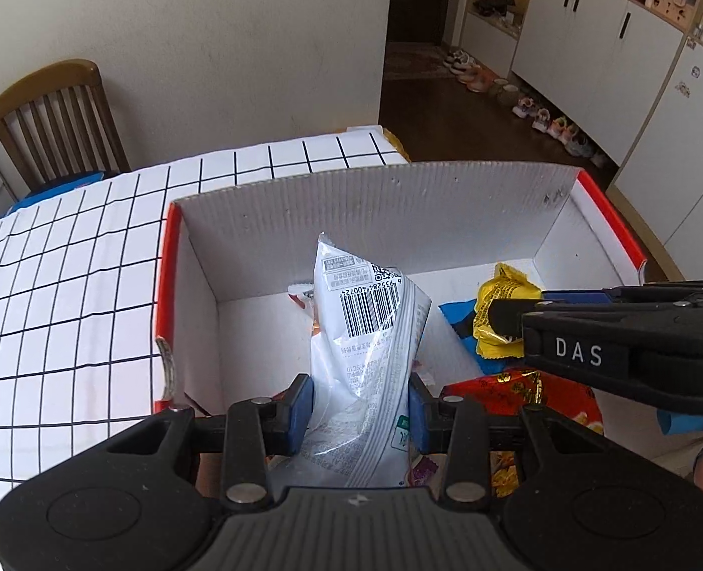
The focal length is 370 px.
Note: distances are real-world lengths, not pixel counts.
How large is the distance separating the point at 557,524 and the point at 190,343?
0.589ft

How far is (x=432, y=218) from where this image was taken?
246mm

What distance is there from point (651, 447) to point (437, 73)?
2.474 metres

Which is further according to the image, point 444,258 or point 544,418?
point 444,258

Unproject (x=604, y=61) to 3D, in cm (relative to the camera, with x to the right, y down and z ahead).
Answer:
(118.5, -106.5, 122.2)

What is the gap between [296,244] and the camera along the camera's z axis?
0.238 meters

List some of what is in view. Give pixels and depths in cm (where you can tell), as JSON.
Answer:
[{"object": "checked tablecloth", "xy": [61, 270], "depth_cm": 28.5}, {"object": "silver-white pouch", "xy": [369, 339], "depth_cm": 13.4}, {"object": "box", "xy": [375, 199], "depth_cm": 22.3}, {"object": "wooden chair", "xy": [55, 119]}]

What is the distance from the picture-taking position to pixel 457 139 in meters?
1.697

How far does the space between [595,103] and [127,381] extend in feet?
6.677

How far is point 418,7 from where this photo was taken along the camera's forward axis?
6.967 feet

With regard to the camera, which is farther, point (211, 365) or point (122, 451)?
point (211, 365)

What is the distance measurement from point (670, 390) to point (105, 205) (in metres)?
0.448

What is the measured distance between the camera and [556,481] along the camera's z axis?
0.056 meters

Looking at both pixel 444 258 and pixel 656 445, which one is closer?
pixel 656 445

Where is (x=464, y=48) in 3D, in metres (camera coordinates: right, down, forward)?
(0.816, -1.741, 2.259)

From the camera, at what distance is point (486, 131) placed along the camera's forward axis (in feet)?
5.786

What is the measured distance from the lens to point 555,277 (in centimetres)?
27.6

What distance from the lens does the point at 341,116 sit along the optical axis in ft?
3.645
